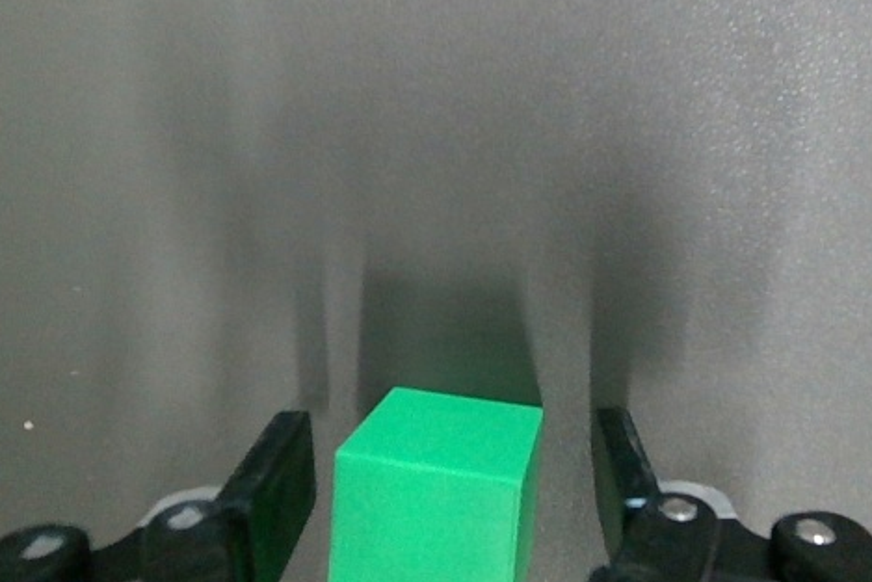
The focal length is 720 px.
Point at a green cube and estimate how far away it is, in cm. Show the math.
Position in the image: (432, 529)
Edges: (332, 504), (518, 530)
Apparent span = √((518 - 332)² + (530 - 504)²) = 188 px
Physical span ≈ 3.4 cm
Depth = focal length × physical span / apparent span = 720 × 3.4 / 188 = 13.0 cm
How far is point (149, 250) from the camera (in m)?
0.171
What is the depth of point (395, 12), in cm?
15.5
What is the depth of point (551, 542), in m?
0.161
